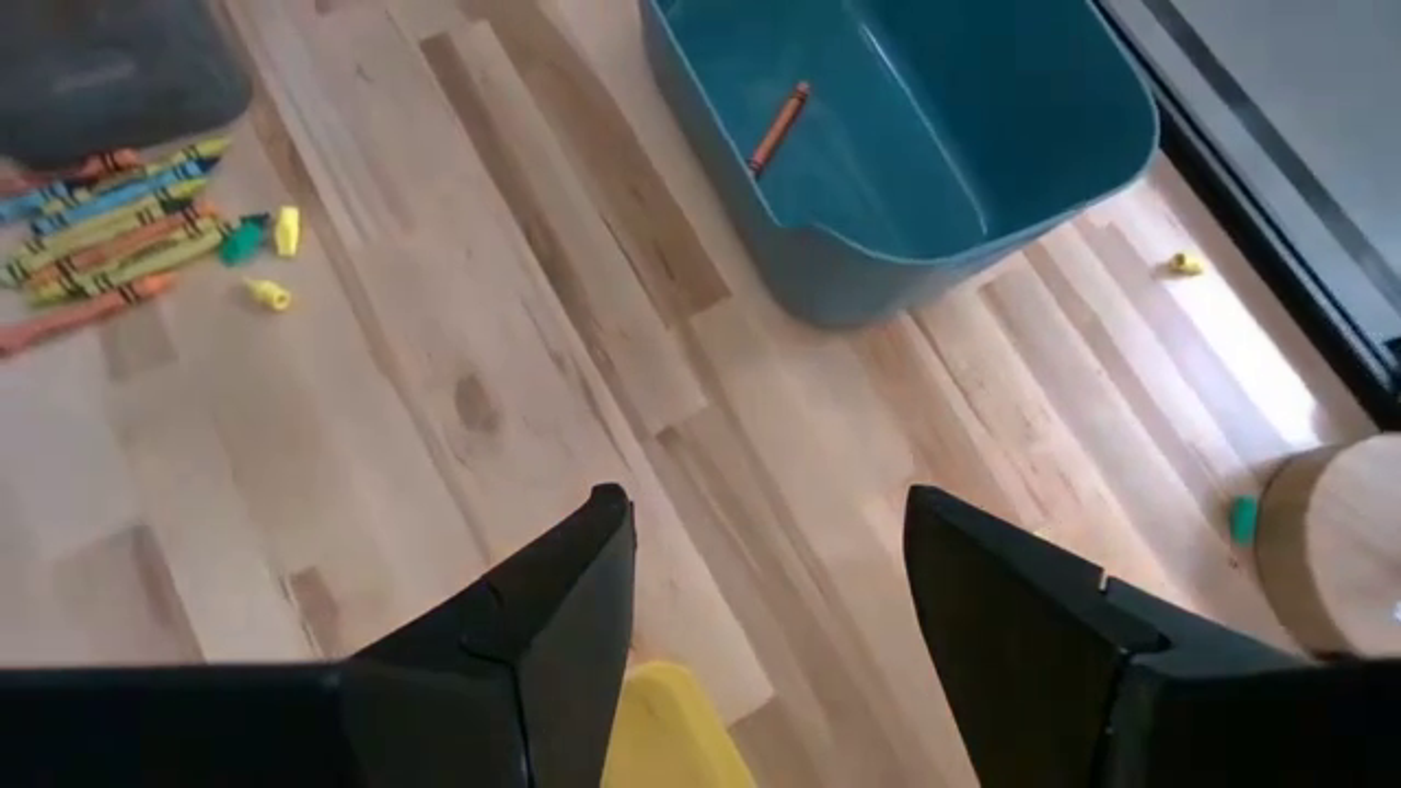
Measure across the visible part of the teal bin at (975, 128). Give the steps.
Physical span ≈ 21.8 cm
Opposite edges: (703, 163), (1145, 163)
Span in pixels = 1145 − 703 = 442 px
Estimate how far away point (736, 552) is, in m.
0.37
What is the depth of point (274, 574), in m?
0.33
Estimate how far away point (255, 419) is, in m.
0.35
